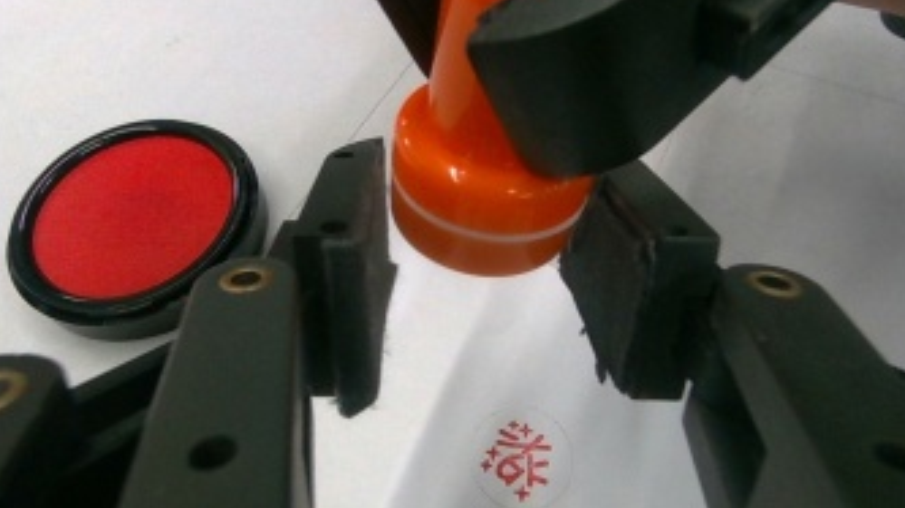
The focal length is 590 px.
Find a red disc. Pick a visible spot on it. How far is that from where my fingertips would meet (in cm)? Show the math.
Where the fingertips would meet: at (463, 222), depth ≈ 10.8 cm
Red disc: at (131, 221), depth ≈ 16.3 cm
Forward = object depth - fingertip depth = 16.3 - 10.8 = 5.5 cm
Right of the fingertips ≈ -8.9 cm
Down from the fingertips ≈ -0.3 cm
Straight-line distance = √(forward² + right² + down²) = √(5.5² + (-8.9)² + (-0.3)²) = 10.5 cm
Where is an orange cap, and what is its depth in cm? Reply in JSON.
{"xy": [515, 205], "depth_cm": 7.9}
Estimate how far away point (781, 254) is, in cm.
16.4
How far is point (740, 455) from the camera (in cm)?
6.7
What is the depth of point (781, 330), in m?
0.064
